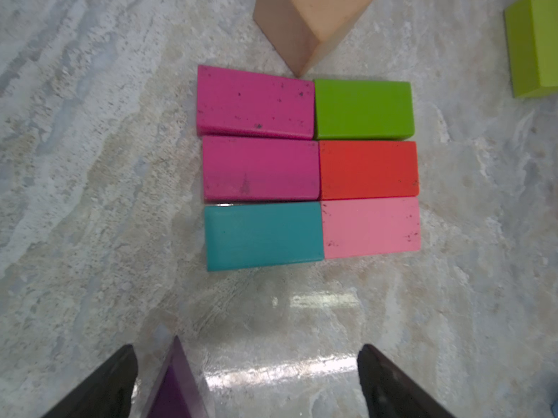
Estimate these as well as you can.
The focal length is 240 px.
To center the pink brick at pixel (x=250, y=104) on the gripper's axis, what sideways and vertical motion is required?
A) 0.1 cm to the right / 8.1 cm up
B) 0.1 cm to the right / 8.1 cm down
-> A
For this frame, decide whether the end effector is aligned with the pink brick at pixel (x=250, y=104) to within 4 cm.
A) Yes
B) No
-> B
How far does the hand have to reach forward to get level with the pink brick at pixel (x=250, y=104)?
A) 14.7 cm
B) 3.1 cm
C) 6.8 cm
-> C
